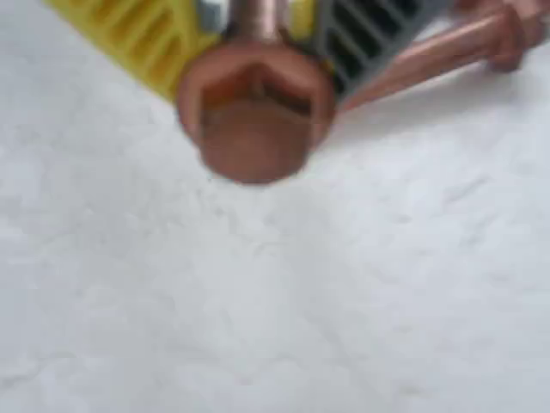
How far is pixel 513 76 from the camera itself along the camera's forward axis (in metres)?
0.162

